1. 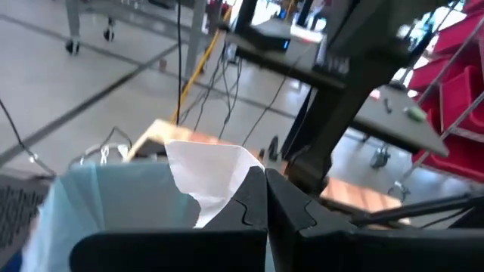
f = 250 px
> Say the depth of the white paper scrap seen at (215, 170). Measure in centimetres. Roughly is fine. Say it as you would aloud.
fourteen centimetres
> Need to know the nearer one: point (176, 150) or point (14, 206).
point (176, 150)
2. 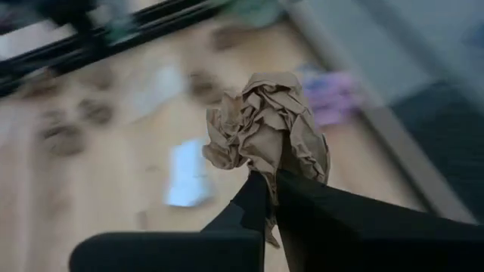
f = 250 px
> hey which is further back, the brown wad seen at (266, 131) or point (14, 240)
point (14, 240)
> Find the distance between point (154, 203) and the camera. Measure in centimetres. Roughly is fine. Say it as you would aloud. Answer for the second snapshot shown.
thirty-seven centimetres
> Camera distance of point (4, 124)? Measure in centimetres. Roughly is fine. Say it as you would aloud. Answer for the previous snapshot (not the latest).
one hundred forty-eight centimetres
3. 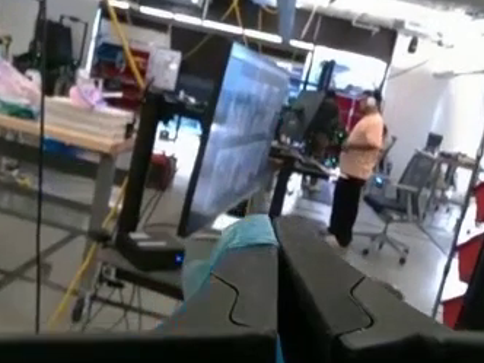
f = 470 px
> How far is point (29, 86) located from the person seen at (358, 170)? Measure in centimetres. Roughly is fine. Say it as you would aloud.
two hundred fifty-six centimetres
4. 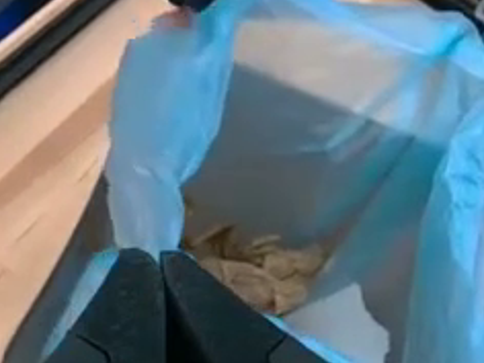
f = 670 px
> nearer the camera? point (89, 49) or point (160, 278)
point (160, 278)
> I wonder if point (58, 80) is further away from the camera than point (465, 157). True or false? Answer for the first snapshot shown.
true
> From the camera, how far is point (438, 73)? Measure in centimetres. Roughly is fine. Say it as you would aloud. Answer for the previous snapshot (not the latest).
four hundred eighty-three centimetres
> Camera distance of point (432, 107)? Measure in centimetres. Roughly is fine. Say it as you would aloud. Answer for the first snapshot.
one hundred eighty centimetres
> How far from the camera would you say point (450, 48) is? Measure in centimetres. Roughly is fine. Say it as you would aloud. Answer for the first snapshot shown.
one hundred seventy-six centimetres
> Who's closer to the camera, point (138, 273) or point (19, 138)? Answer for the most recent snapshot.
point (138, 273)
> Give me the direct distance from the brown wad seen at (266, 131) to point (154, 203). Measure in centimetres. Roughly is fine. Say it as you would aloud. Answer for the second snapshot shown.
thirty-one centimetres
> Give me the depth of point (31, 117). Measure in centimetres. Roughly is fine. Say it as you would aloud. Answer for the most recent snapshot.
fifty-four centimetres
